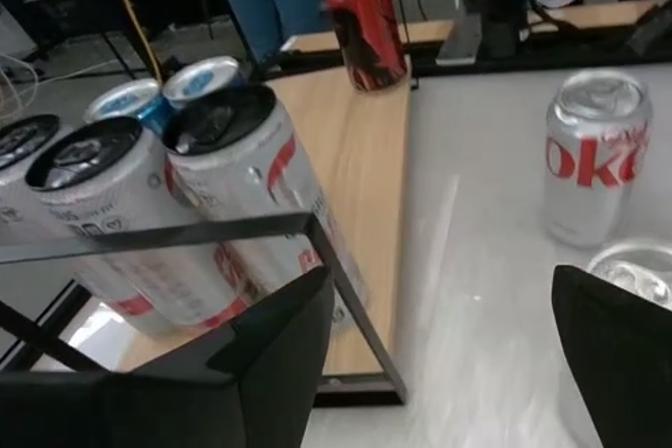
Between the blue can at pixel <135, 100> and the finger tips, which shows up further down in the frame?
The finger tips
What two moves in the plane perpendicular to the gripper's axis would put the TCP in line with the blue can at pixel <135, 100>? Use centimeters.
Left by 18.4 centimeters / up by 2.3 centimeters
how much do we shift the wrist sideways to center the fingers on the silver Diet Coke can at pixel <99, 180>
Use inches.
Left by 5.4 inches
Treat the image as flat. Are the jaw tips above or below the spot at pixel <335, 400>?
Above
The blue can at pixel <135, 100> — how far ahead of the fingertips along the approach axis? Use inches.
7.8 inches
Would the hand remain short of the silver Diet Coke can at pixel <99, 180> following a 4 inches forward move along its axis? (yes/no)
No
